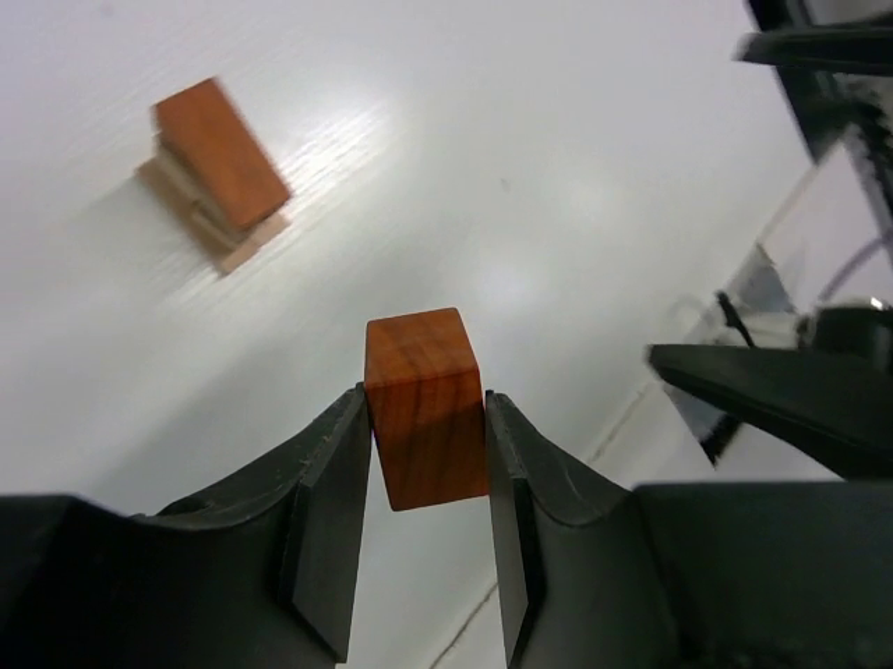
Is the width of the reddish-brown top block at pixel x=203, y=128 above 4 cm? no
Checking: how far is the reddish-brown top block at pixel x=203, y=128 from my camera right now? About 23.2 cm.
